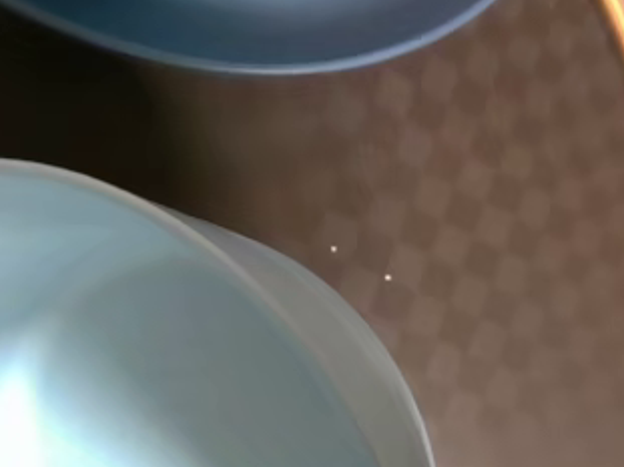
**Question:** Range to the spot at (520, 279)? A rough figure will do.
**Answer:** About 219 mm.

**Question:** Does the gap between the lens and the spot at (354, 83) exceed 100 mm?
**Answer:** Yep

**Question:** Compute the norm of the vector from the spot at (358, 215) to the spot at (283, 239). A rough figure will do.
**Answer:** My estimate is 25 mm.

**Question:** How far apart are the spot at (354, 83) and the spot at (478, 33) in real space, point to point? A rough figure will do.
**Answer:** 50 mm or so.

**Question:** By how much does the camera's distance to the spot at (578, 85) exceed its distance to the spot at (283, 239)? A rough figure will do.
**Answer:** About 30 mm.

**Question:** what is distance of the spot at (358, 215) to the camera
A rough figure will do.
**Answer:** Around 206 mm.

**Question:** How far from the camera would you say the spot at (590, 275) is? A rough figure will do.
**Answer:** Approximately 226 mm.

**Question:** What distance is the spot at (478, 33) from the camera at? A rough figure will do.
**Answer:** Close to 221 mm.

